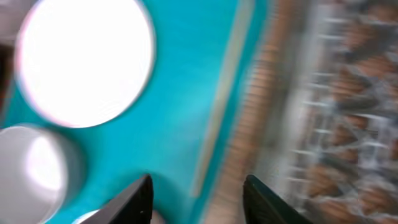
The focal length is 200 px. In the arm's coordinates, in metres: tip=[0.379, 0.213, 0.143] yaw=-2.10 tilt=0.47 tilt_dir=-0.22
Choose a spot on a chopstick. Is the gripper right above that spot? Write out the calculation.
Chopstick: pixel (221, 112)
Where the gripper would land: (216, 142)
Error right in the image ≈ 0.005 m
Error up in the image ≈ 0.035 m
Image right, in the arm's axes = (cos(yaw), sin(yaw)) = (cos(-2.10), sin(-2.10)) = (-0.505, -0.863)
Image up, in the arm's axes = (-sin(yaw), cos(yaw)) = (0.863, -0.505)
Move = error right × image right + error up × image up = 0.005 × (-0.505, -0.863) + 0.035 × (0.863, -0.505) = (0.028, -0.022) m
Target = tip + move = (0.379, 0.213) + (0.028, -0.022) = (0.407, 0.191) m
Length of the move = √(0.028² + (-0.022)²) = 0.036 m
Lined up (within 0.02 m)? 0.036 ≥ 0.02, so no
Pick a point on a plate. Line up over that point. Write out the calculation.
Plate: pixel (84, 62)
Where the gripper would land: (216, 142)
Error right in the image ≈ -0.178 m
Error up in the image ≈ 0.102 m
Image right, in the arm's axes = (cos(yaw), sin(yaw)) = (cos(-2.10), sin(-2.10)) = (-0.505, -0.863)
Image up, in the arm's axes = (-sin(yaw), cos(yaw)) = (0.863, -0.505)
Move = error right × image right + error up × image up = -0.178 × (-0.505, -0.863) + 0.102 × (0.863, -0.505) = (0.178, 0.102) m
Target = tip + move = (0.379, 0.213) + (0.178, 0.102) = (0.557, 0.315) m
Length of the move = √(0.178² + 0.102²) = 0.205 m
Lined up before the move (within 0.02 m)? 0.205 ≥ 0.02, so no
